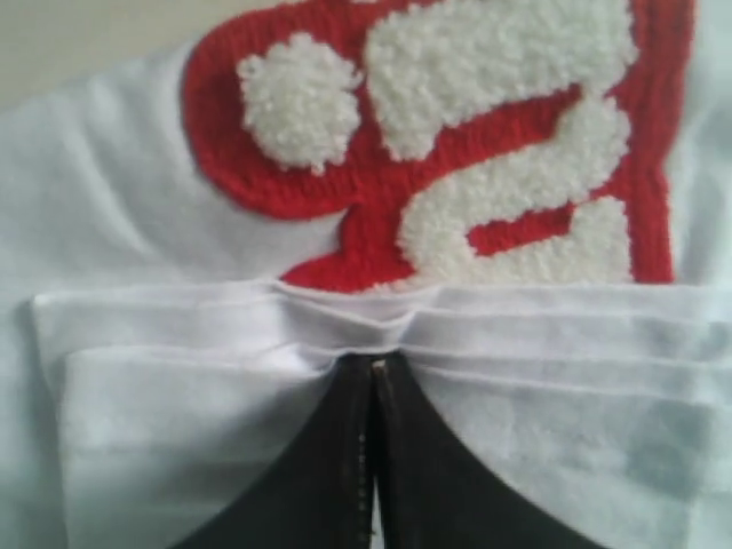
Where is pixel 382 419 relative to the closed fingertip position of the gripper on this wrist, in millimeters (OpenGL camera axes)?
(1, 4, 29)

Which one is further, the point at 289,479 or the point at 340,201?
the point at 340,201

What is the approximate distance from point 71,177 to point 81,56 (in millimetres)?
22

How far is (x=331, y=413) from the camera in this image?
91mm

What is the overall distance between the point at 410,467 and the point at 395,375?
0.096 ft

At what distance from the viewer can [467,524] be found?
0.062 m

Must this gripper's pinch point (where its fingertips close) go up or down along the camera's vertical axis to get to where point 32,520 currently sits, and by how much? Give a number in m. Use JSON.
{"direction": "down", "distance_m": 0.026}

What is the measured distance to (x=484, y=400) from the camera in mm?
126

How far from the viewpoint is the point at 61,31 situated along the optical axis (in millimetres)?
100

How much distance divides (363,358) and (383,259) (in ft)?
0.069

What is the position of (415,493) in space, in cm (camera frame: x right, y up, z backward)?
(0.6, -3.0, -6.9)

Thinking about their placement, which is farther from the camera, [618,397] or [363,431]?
[618,397]

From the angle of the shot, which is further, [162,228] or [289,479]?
[162,228]

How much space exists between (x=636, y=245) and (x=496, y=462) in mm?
57

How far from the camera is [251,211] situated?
0.111m

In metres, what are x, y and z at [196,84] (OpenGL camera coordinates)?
(-0.031, 0.031, -0.106)

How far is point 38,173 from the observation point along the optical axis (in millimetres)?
105

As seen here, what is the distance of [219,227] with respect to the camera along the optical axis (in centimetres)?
11.3

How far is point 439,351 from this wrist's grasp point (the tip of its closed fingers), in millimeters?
18

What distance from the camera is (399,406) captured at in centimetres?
9.3

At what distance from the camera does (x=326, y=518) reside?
0.210ft

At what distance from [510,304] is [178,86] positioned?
0.081 meters

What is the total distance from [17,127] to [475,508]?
0.323 ft

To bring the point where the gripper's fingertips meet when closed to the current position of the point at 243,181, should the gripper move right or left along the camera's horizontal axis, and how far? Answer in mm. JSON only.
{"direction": "left", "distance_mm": 25}

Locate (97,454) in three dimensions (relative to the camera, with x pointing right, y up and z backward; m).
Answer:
(-0.054, -0.041, -0.114)
